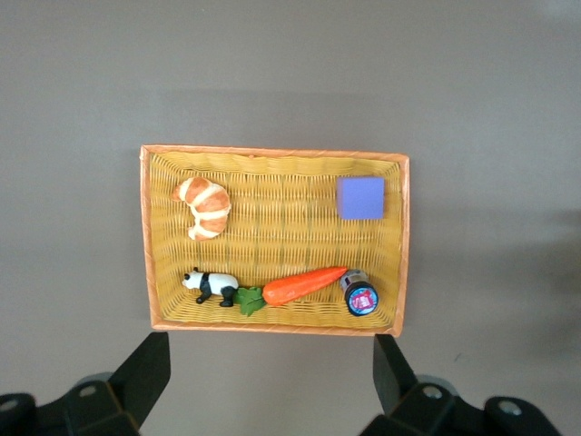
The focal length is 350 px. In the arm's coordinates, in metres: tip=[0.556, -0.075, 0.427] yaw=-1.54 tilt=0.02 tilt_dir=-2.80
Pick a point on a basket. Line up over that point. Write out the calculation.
Basket: at (285, 231)
Where the gripper would land: (285, 231)
Gap right in the picture ≈ 0.000 m
Gap up in the picture ≈ 0.000 m
Picture right, in the arm's axes = (cos(yaw), sin(yaw)) = (cos(-1.54), sin(-1.54)) = (0.031, -1.000)
Picture up, in the arm's axes = (-sin(yaw), cos(yaw)) = (1.000, 0.031)
Move = gap right · picture right + gap up · picture up = 0.000 · (0.031, -1.000) + 0.000 · (1.000, 0.031) = (0.000, 0.000) m
Target = tip + move = (0.556, -0.075) + (0.000, 0.000) = (0.556, -0.075) m
Distance to move = √(0.000² + 0.000²) = 0.000 m
Lined up before moving (within 0.02 m)? 0.000 < 0.02, so yes
